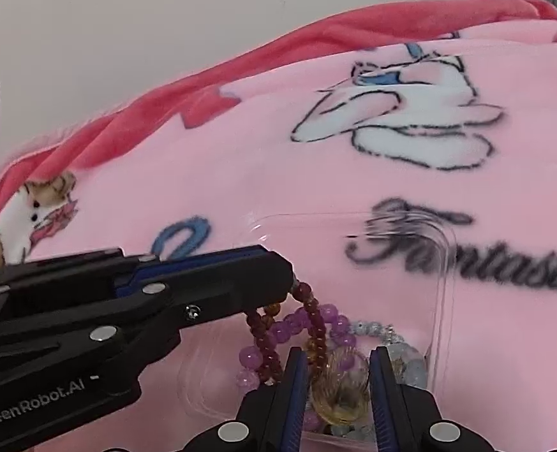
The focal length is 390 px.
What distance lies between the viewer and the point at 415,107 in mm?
329

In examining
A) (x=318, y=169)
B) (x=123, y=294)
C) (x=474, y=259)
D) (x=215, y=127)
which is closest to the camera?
(x=123, y=294)

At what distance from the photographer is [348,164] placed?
293mm

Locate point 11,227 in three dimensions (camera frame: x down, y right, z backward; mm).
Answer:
(-7, -327, -399)

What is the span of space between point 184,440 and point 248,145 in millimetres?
275

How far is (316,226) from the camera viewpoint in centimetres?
26.7

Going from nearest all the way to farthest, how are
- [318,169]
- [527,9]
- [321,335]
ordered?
[321,335]
[318,169]
[527,9]

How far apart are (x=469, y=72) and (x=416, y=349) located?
1.086 feet

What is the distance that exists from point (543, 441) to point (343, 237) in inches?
6.78

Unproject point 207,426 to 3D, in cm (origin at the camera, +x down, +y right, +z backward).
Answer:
(10.5, -4.1, -18.7)

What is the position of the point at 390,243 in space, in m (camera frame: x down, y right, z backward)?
(0.010, 0.070, -0.237)

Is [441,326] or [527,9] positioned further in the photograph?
[527,9]

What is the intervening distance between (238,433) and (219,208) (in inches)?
9.70

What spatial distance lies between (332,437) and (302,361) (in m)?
0.083

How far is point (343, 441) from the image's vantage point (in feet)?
0.533

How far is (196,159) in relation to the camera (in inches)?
15.56

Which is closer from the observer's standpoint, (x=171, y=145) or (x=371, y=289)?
(x=371, y=289)

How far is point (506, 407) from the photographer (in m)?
0.145

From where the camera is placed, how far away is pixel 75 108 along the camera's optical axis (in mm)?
654

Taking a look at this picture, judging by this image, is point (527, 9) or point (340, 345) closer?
point (340, 345)

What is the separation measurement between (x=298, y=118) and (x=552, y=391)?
330 millimetres

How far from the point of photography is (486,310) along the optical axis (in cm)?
18.4

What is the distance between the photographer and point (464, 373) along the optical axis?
16.6 centimetres
